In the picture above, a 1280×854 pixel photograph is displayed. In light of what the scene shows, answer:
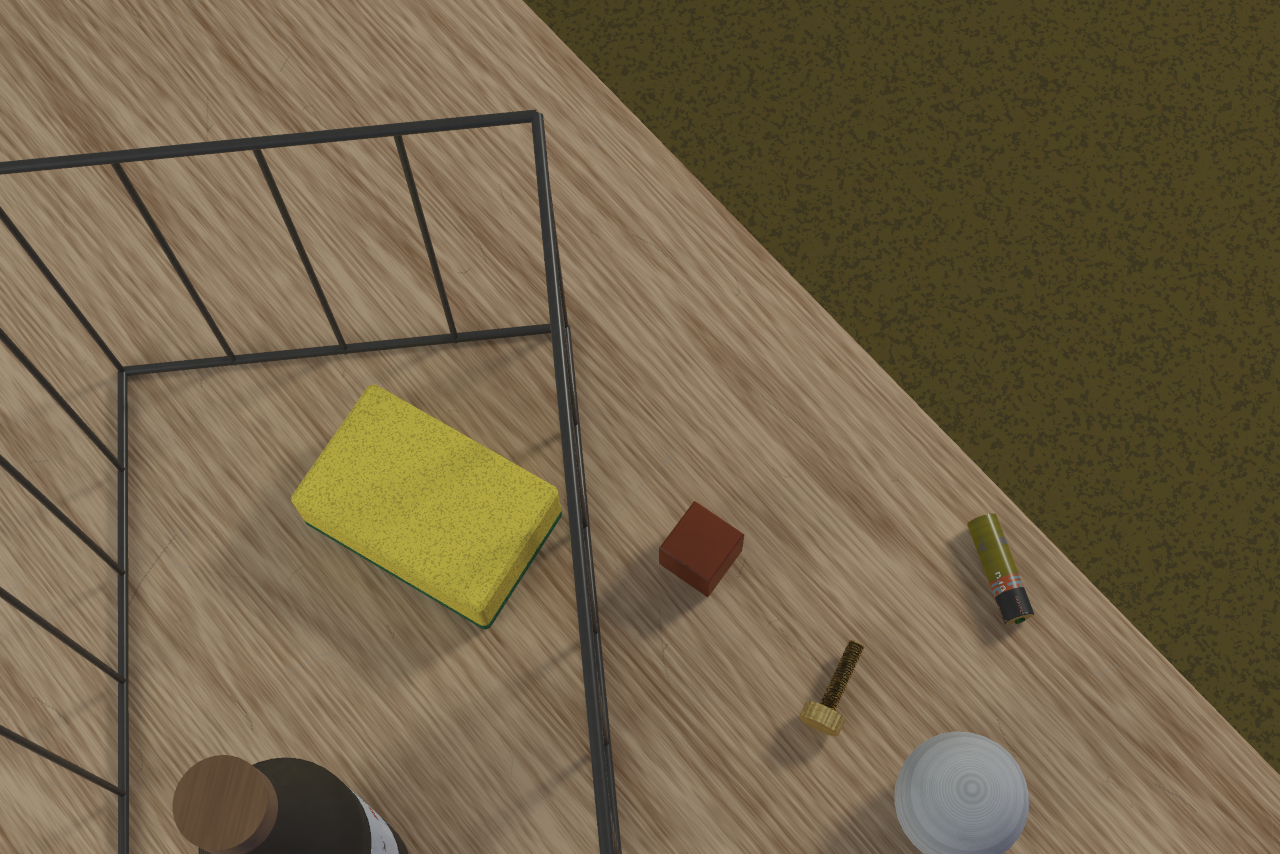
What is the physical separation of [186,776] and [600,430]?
1.083ft

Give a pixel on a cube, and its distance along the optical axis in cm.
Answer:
(701, 548), 79.8 cm

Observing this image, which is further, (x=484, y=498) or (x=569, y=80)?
(x=569, y=80)

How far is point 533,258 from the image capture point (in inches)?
34.64

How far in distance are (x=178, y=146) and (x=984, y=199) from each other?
1.380 metres

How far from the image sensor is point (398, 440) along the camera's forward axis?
0.809 meters

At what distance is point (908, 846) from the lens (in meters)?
0.778

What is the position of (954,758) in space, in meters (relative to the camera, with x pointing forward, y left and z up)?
(0.738, -0.131, -0.139)

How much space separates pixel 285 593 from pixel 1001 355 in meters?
1.186

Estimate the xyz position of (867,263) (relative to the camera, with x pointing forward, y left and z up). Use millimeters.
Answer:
(1902, -245, 176)

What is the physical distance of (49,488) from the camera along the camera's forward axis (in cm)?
84.1

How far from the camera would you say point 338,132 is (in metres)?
0.670

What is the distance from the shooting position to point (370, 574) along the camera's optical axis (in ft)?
2.705

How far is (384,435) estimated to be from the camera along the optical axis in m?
0.810

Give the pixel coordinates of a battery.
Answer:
[1000,569]

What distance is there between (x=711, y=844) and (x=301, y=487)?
24.4 centimetres

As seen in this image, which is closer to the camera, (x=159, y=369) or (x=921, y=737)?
(x=921, y=737)

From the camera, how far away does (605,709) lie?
2.611 feet

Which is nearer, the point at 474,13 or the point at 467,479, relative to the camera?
the point at 467,479
